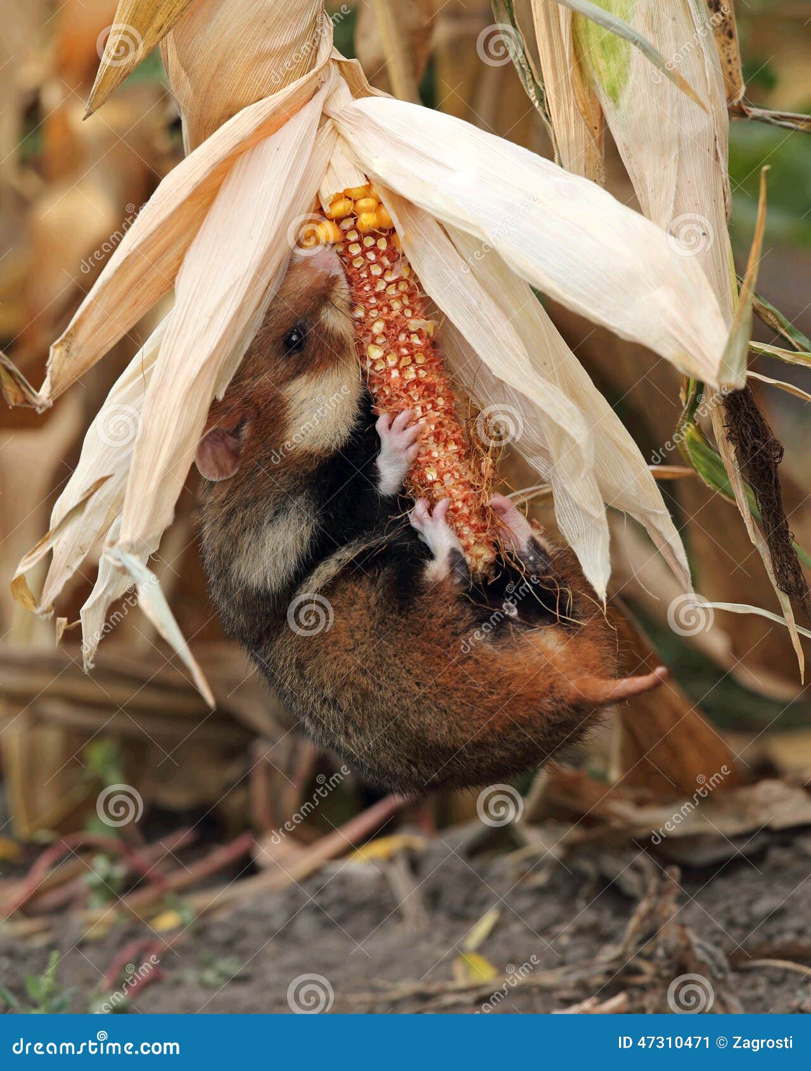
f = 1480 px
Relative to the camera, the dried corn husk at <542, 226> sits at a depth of 42 centimeters.
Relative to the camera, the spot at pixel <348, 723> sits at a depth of 48 centimeters.
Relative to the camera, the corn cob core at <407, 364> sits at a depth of 46 centimeters.
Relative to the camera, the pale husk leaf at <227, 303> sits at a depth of 43 centimeters.
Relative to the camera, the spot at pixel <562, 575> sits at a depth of 48 centimeters.
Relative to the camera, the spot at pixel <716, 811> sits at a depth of 65 centimeters.
